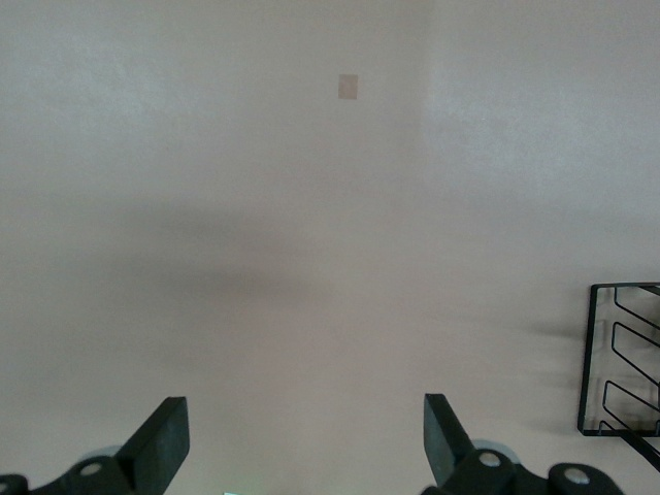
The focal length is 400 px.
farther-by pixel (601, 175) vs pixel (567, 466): 16 inches.
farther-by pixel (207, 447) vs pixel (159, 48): 5 inches.
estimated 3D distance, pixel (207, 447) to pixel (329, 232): 15 inches.
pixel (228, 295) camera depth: 22 inches.
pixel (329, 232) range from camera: 21 inches.
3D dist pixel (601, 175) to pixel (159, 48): 23 inches.
